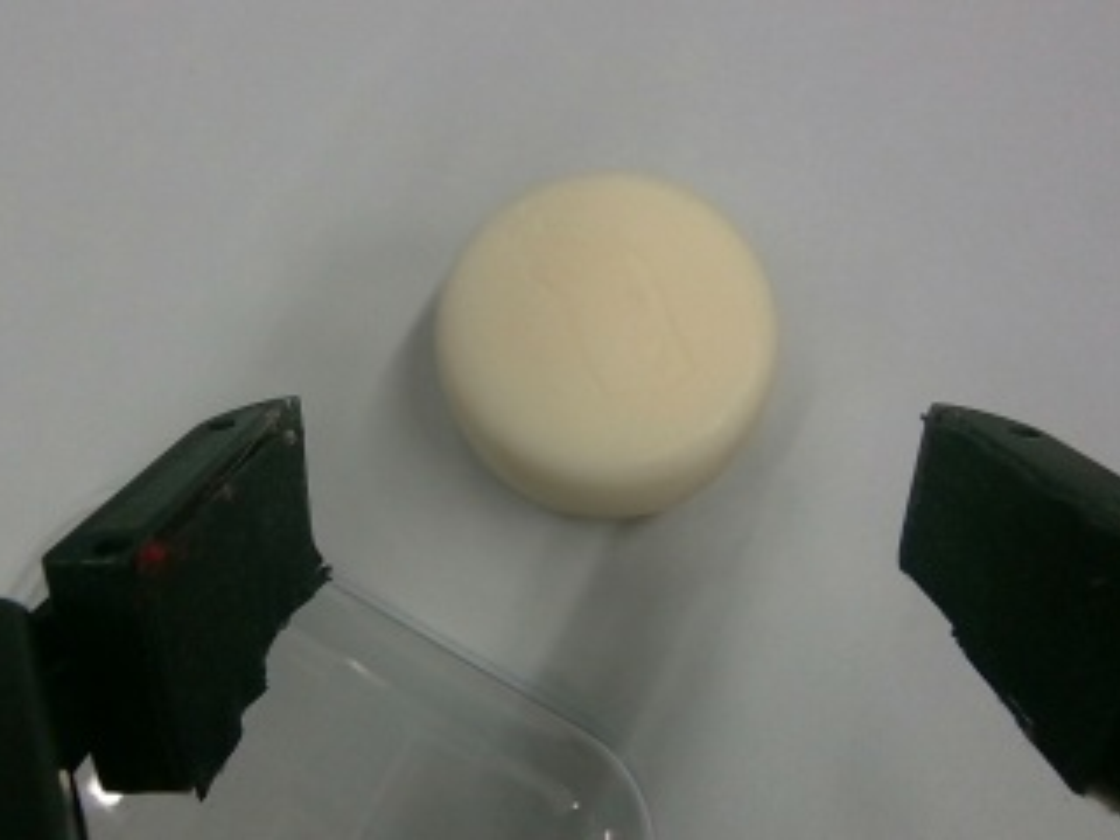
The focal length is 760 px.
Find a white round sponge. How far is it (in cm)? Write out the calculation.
Location: (607, 313)
Endpoints: (607, 176), (607, 516)
Size in pixels = 516 - 176 = 340 px
Real size ≈ 6.5 cm
Distance from the camera = focal length × real size / size in pixels = 760 × 6.5 / 340 = 14.5 cm
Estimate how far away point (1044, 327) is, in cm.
17.3
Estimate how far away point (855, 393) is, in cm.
17.0
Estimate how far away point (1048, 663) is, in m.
0.074
